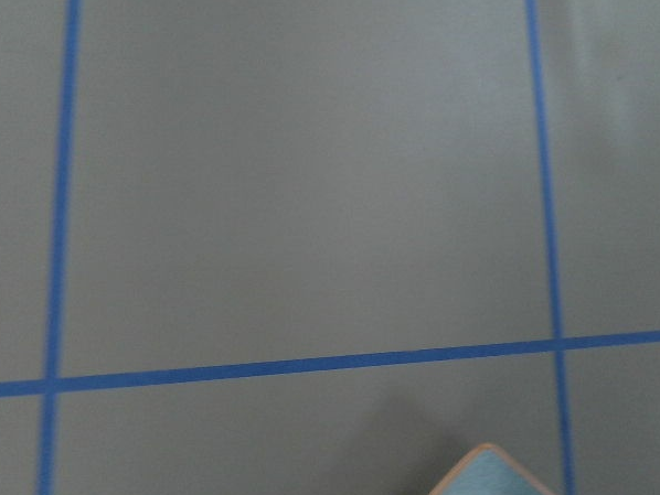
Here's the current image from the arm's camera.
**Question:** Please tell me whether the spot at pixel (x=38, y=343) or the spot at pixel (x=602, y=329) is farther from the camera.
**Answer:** The spot at pixel (x=602, y=329)

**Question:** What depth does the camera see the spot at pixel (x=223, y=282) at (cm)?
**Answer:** 39.8 cm

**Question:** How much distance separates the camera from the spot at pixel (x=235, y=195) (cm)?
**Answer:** 40.9 cm

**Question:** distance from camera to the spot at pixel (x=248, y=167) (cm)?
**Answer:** 41.5 cm

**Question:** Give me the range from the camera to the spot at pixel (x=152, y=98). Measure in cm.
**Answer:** 40.6 cm

